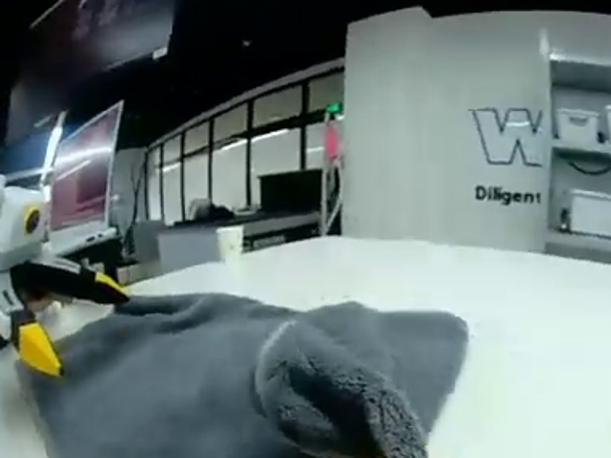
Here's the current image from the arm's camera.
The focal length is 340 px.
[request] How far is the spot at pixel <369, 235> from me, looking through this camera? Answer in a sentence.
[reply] The distance between the lens and the spot at pixel <369, 235> is 283.3 centimeters.
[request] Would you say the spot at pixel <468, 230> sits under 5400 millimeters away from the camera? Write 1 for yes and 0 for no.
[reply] 1
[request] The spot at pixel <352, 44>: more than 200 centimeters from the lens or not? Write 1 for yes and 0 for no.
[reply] 1
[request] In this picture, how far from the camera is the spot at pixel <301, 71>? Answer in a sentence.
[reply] Measured from the camera, the spot at pixel <301, 71> is 398.6 centimeters away.
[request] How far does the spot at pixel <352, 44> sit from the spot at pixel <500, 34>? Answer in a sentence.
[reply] The spot at pixel <500, 34> and the spot at pixel <352, 44> sit about 127.8 centimeters from each other.
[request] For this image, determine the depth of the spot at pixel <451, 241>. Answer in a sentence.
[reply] The camera is separated from the spot at pixel <451, 241> by 252.4 centimeters.
